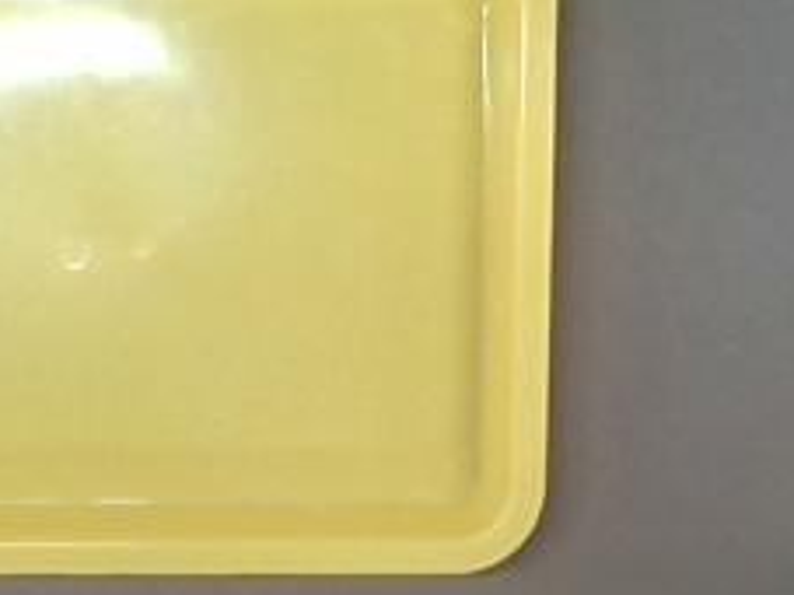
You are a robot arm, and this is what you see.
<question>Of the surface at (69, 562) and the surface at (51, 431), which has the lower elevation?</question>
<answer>The surface at (51, 431).</answer>
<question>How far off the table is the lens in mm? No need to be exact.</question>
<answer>578 millimeters.</answer>
